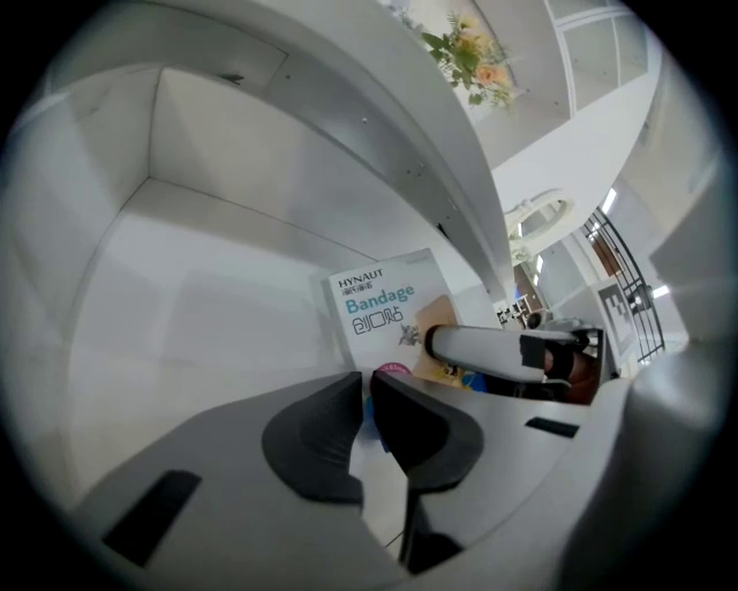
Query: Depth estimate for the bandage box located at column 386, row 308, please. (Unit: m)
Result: Approximately 0.123 m.
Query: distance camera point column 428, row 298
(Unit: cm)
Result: Point column 428, row 298 sits about 12.7 cm away.
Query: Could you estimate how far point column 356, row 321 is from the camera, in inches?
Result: Its depth is about 4.7 in.
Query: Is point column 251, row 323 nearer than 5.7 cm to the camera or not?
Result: Nope.
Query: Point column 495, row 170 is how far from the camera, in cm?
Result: I'd estimate 39.1 cm.
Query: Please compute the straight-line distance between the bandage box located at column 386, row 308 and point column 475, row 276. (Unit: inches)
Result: They're about 11.7 in apart.
